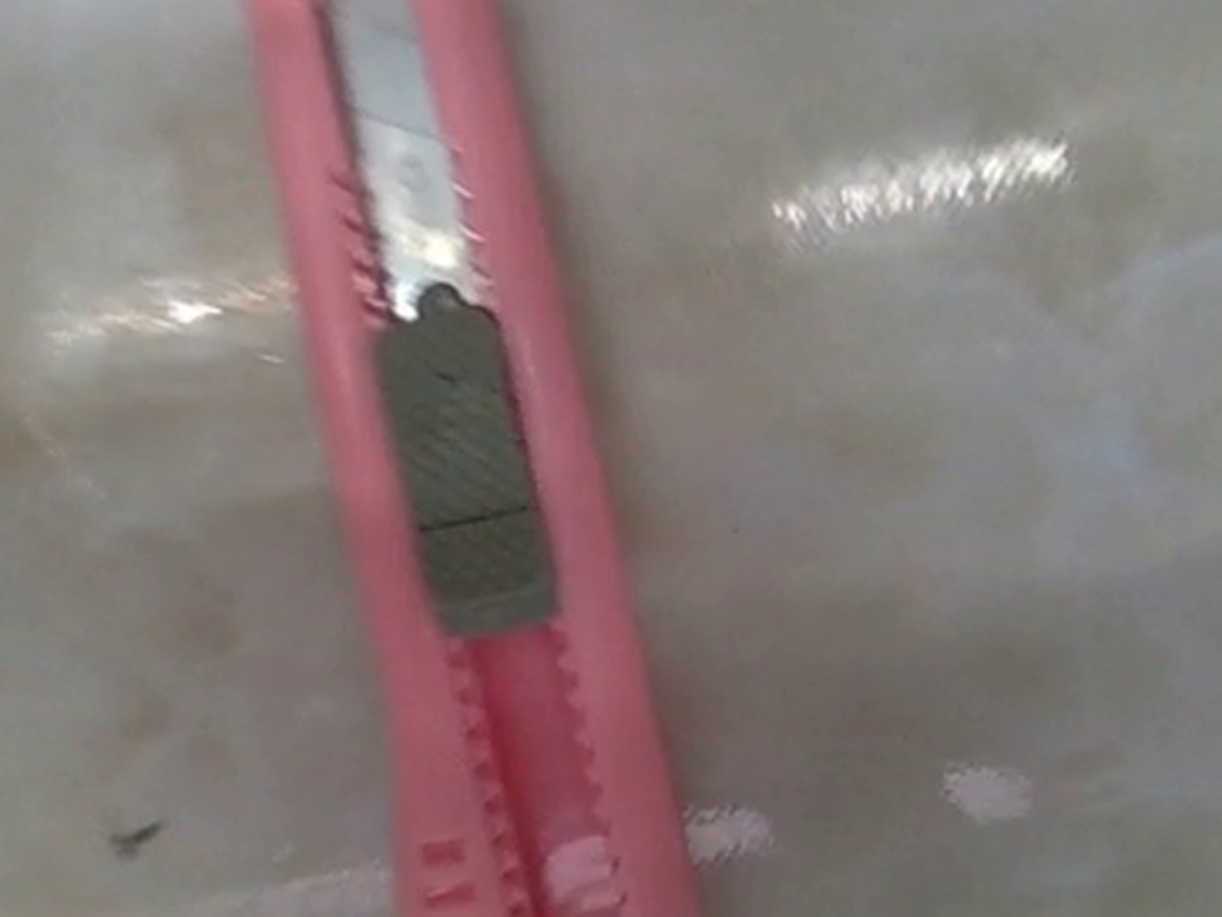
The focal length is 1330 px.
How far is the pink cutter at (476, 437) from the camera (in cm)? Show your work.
True size ≈ 2.8 cm
Edge pixels: (333, 464), (587, 417)
Size in the image = √((587 - 333)² + (464 - 417)²) = 258 px
Distance from the camera = focal length × true size / size in the image = 1330 × 2.8 / 258 = 14.4 cm
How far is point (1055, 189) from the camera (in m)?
0.14
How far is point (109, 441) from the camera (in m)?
0.15
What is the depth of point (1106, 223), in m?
0.15
